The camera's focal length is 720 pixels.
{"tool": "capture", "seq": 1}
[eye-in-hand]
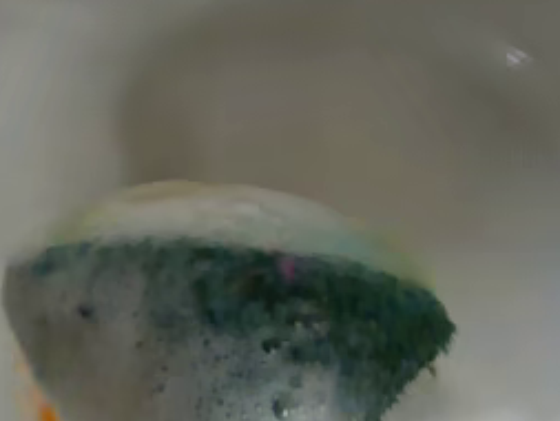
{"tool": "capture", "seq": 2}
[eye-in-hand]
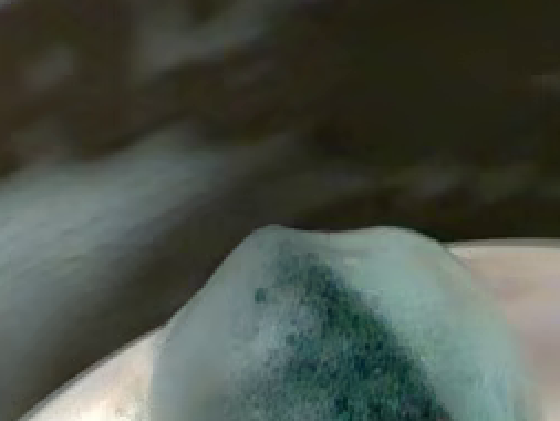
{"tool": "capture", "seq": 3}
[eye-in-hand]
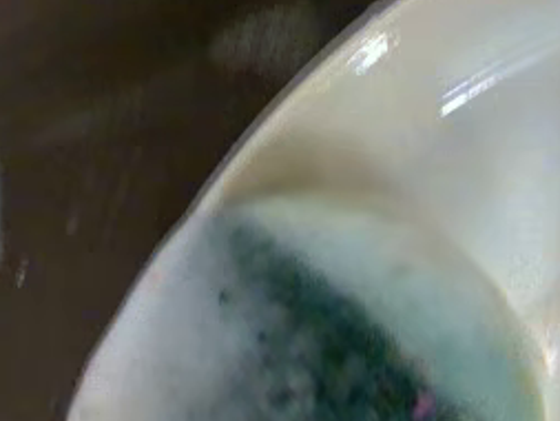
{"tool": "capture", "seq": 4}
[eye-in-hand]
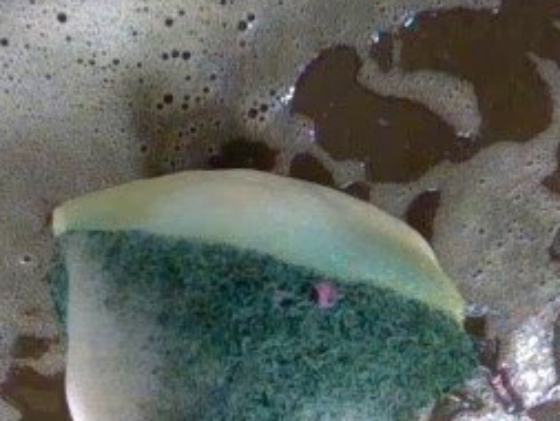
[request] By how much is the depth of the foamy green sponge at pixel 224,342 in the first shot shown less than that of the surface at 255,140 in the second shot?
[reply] 1.4 inches
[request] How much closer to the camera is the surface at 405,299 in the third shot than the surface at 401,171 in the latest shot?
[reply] 1.2 inches
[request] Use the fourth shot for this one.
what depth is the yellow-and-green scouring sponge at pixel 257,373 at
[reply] about 3.1 inches
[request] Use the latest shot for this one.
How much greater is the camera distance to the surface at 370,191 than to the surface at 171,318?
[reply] about 1.5 inches
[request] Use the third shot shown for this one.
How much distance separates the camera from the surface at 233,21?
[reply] about 3.9 inches
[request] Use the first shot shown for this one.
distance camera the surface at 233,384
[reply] about 2.9 inches
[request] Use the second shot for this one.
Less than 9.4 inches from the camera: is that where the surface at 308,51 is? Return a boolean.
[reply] true
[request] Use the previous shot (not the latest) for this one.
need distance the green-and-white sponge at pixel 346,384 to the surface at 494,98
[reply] about 1.6 inches
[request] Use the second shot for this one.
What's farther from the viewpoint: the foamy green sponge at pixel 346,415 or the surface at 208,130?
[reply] the surface at 208,130
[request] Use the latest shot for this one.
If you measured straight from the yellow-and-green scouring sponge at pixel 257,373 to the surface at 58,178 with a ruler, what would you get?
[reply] about 1.8 inches
